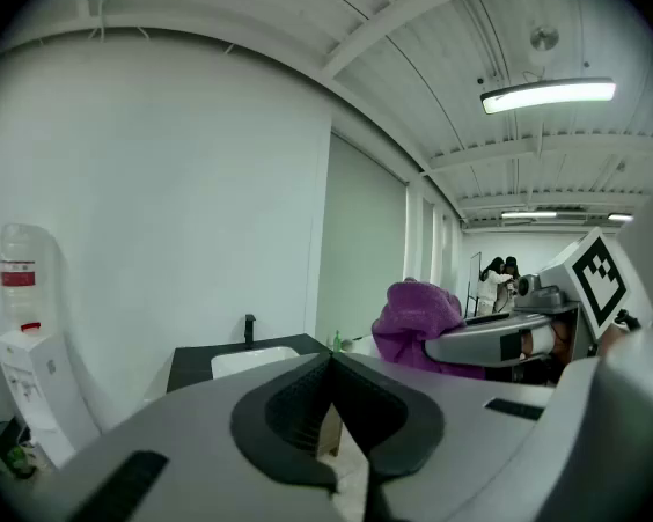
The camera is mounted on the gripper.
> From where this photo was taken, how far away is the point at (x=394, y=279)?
236.9 cm
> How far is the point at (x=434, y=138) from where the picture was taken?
188.0 cm
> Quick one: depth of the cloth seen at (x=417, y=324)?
12.0 cm
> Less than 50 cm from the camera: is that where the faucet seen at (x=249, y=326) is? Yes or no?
no
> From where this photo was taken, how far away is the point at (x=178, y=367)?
58.6 cm
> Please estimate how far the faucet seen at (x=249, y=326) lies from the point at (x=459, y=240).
550.3 cm
